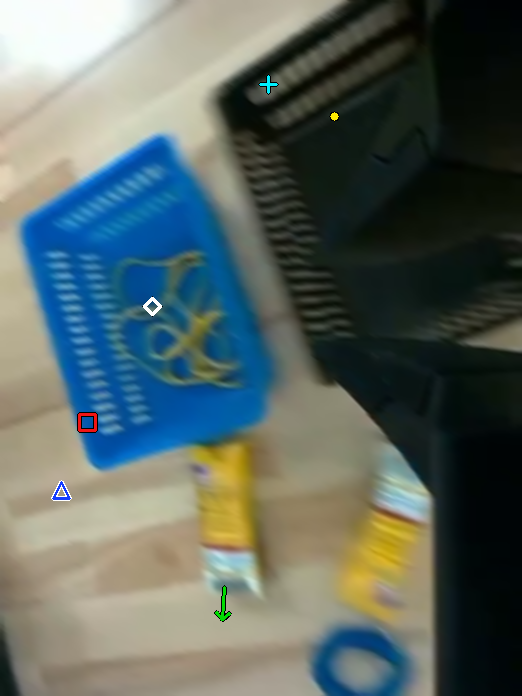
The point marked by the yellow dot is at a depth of 254 millimetres.
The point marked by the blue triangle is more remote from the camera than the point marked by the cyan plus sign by 124 millimetres.
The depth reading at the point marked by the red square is 266 millimetres.
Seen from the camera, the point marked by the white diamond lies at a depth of 305 millimetres.
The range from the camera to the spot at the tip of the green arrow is 305 millimetres.
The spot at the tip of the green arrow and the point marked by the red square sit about 157 millimetres from each other.
